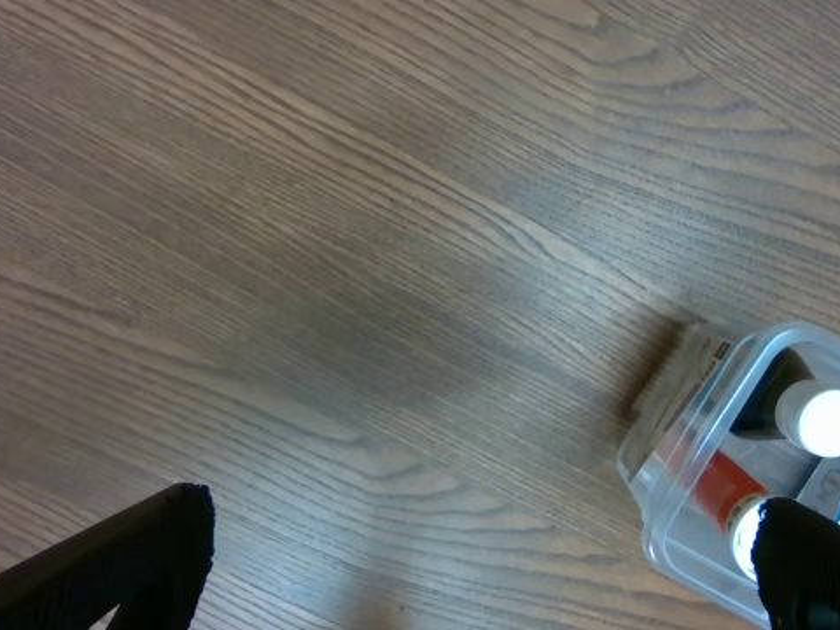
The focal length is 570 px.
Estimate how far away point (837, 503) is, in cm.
32.6
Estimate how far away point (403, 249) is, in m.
0.332
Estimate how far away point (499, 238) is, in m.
0.335
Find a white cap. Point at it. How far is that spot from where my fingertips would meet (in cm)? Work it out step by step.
Where the fingertips would meet: at (476, 518), depth ≈ 9.5 cm
White cap: at (819, 412), depth ≈ 23.6 cm
Forward = object depth − fingertip depth = 23.6 − 9.5 = 14.1 cm
Right of the fingertips ≈ 14.2 cm
Down from the fingertips ≈ 0.6 cm
Distance = √(forward² + right² + down²) = √(14.1² + 14.2² + 0.6²) = 20.0 cm
